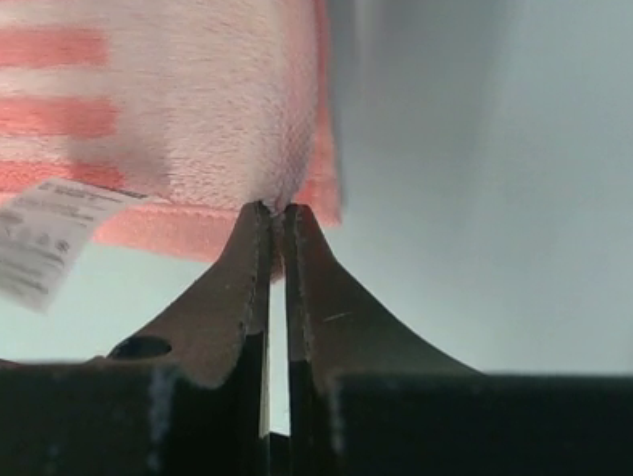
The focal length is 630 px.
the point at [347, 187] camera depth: 0.169 m
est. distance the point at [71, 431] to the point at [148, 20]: 0.147 m
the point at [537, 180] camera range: 0.155 m
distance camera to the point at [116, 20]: 0.162 m
